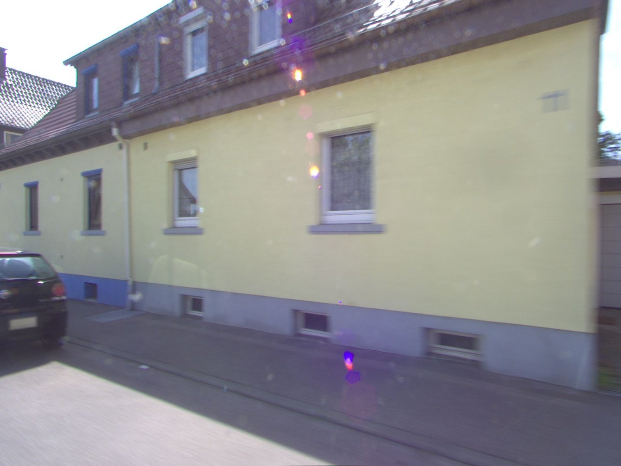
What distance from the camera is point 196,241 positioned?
698 cm

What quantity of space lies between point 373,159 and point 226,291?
3.29 meters

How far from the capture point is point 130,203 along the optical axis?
8.25 m

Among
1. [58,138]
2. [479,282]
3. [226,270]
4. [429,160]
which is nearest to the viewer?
[479,282]

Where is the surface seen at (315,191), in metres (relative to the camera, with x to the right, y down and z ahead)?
(0.08, -0.57, 5.47)

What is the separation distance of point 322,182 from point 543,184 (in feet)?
9.07

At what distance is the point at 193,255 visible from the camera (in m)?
7.03

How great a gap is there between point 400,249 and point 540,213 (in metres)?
1.57

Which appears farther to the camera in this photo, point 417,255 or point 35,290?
point 35,290

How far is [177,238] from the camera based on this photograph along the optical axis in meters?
7.32

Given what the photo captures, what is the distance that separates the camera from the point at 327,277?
5.32 meters

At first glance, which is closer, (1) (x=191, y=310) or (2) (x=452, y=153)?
(2) (x=452, y=153)

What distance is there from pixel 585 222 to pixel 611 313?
15.1 feet

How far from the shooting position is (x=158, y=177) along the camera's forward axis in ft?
25.2

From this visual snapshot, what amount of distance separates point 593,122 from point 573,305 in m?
1.69

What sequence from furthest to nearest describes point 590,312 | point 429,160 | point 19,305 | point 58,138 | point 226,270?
point 58,138, point 226,270, point 19,305, point 429,160, point 590,312

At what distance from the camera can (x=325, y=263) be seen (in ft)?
17.6

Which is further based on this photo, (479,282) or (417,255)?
(417,255)

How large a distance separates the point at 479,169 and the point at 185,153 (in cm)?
518

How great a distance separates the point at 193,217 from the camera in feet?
23.8

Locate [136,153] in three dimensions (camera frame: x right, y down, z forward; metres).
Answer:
(-3.61, -1.57, 8.12)

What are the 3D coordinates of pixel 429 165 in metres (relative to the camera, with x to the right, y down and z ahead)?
(1.41, -0.77, 4.47)

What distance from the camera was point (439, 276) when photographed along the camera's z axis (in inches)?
173
